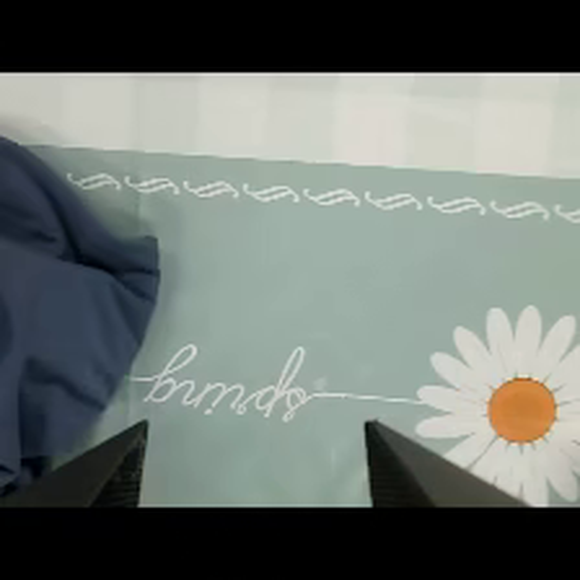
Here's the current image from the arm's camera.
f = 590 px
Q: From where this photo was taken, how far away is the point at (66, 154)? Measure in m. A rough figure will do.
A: 0.35 meters
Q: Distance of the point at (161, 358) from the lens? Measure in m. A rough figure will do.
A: 0.36 meters
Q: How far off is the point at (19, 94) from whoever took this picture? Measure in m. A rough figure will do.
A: 0.35 meters
